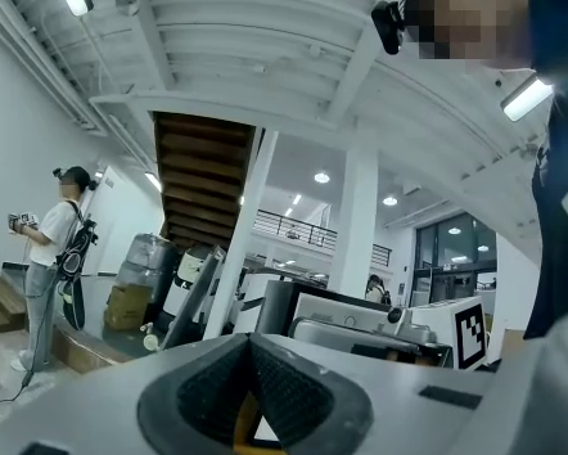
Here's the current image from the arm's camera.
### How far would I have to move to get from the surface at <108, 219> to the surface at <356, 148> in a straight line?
424cm

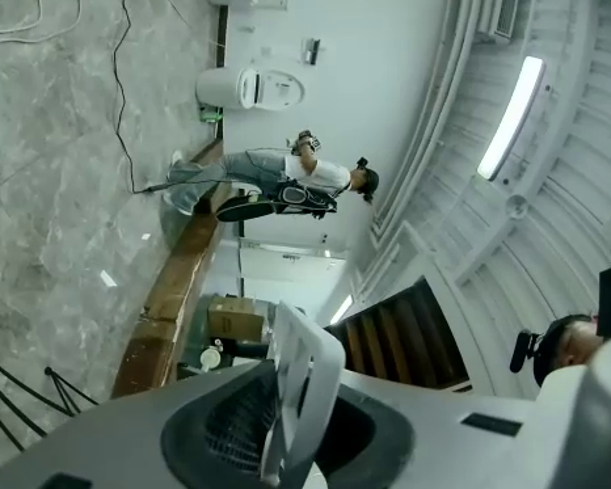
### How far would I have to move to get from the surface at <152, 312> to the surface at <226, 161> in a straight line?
113cm

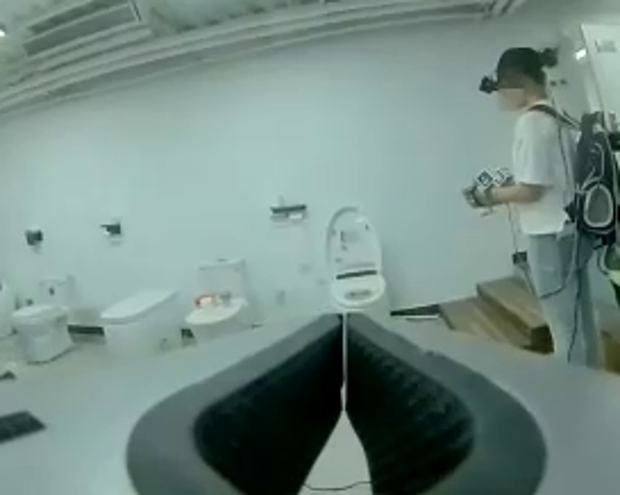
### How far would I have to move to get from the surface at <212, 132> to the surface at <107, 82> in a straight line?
134cm

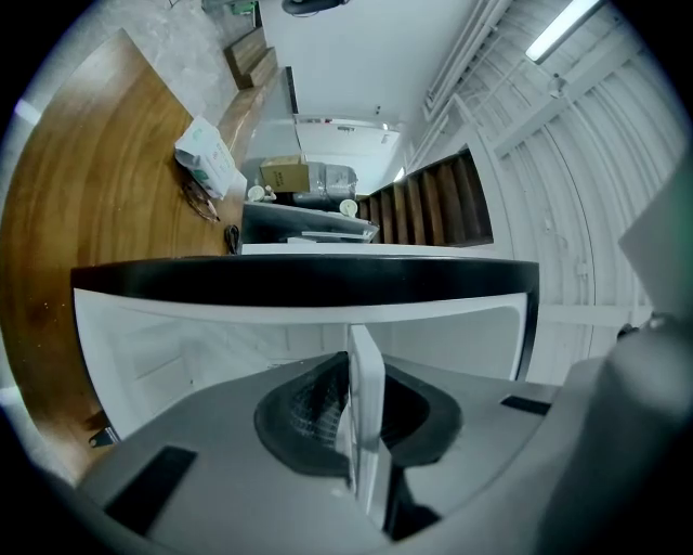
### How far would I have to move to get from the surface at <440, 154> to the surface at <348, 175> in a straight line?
153cm

